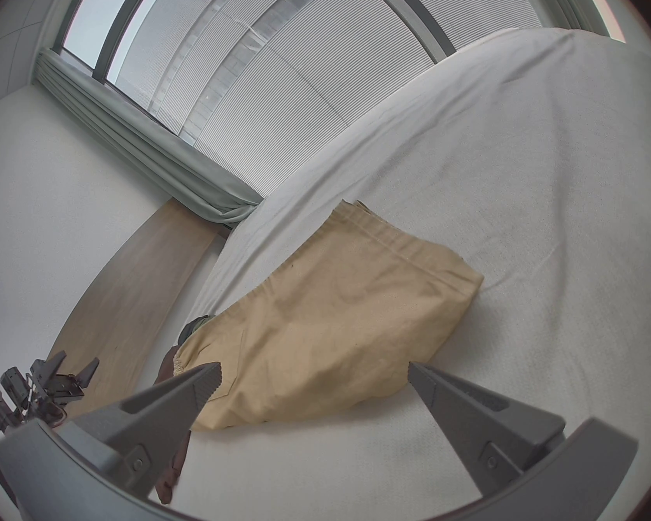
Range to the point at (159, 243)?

88.7 centimetres

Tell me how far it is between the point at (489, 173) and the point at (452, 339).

17.5 centimetres

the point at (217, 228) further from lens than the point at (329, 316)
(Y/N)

Y

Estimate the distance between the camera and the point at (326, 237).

30.3 centimetres

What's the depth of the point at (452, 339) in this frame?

12.0 centimetres

